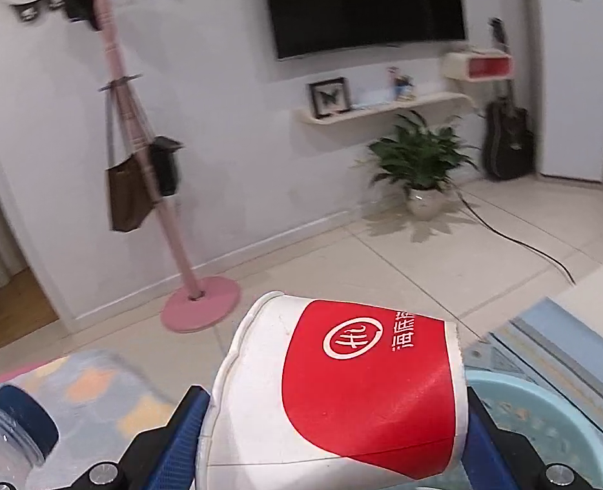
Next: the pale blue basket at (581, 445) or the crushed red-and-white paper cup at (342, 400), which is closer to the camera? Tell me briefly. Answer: Looks like the crushed red-and-white paper cup.
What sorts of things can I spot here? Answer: Paper cup, coat stand, bags, potted plant, guitar, wall shelf, picture frame, screen
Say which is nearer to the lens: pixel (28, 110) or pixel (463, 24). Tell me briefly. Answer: Pixel (28, 110) is in front.
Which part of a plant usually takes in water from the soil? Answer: The roots
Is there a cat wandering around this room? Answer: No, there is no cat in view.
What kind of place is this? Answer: It looks like a room in a home with white walls and a pale tiled floor.
